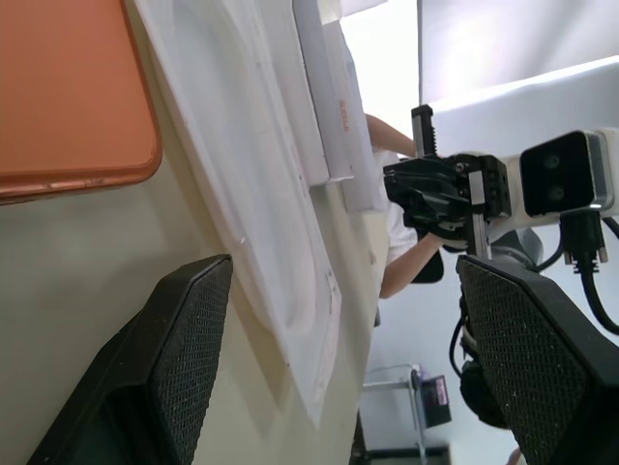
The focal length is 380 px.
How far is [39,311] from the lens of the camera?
66mm

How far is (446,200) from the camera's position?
22.4cm

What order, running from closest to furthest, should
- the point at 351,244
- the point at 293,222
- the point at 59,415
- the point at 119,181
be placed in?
the point at 59,415 → the point at 119,181 → the point at 293,222 → the point at 351,244

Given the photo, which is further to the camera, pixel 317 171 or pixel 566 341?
pixel 317 171

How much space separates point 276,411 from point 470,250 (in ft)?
0.506

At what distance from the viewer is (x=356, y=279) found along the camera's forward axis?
1.047 feet

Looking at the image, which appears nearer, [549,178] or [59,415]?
[59,415]

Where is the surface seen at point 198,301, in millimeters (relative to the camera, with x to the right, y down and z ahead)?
(-22, 13, 76)

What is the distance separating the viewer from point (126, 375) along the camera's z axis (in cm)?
5.7

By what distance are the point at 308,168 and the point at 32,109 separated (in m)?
0.177

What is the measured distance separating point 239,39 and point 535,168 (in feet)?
0.571

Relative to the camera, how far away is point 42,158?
0.060 meters

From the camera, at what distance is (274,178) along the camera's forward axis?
0.526 ft

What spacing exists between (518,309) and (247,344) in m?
0.079

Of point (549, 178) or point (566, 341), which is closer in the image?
point (566, 341)

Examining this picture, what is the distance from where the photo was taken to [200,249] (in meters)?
0.106

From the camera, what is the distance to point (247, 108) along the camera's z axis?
5.80 inches

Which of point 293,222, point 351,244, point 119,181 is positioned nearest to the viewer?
point 119,181

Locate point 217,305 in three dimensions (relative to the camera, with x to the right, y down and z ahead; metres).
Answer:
(-0.021, 0.016, 0.087)

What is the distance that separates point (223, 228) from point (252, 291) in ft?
0.075

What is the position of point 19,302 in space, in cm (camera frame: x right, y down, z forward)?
(-4.8, 1.1, 6.3)

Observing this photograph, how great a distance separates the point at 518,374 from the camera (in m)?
0.072

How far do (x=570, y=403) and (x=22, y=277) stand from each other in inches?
3.59
